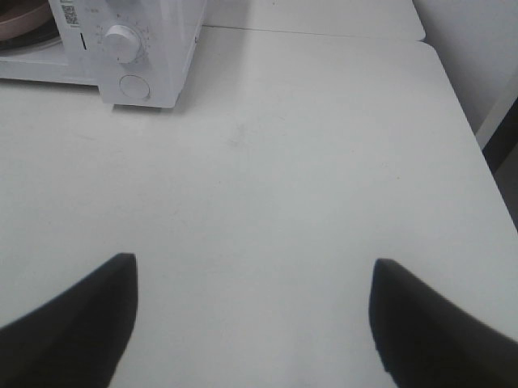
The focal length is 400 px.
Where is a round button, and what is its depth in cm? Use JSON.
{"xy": [133, 86], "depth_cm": 49.6}
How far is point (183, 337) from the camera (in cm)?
33.9
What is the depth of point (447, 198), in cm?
45.3
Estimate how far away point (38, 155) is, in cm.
47.3
